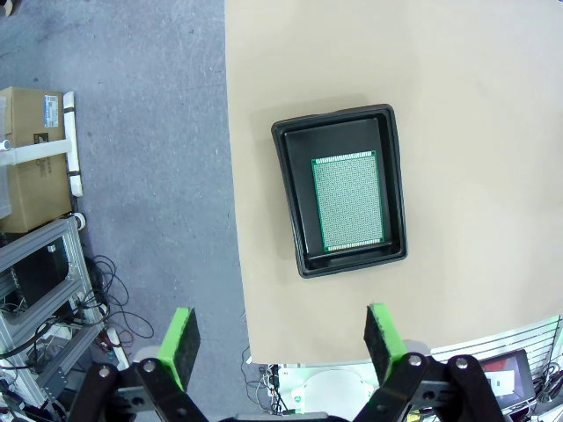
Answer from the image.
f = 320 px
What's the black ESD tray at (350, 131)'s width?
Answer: 13.3 cm
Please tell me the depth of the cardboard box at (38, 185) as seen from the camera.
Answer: 106.0 cm
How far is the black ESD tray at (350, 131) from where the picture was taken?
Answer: 36.0 cm
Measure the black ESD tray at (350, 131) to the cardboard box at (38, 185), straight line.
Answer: 131.9 cm
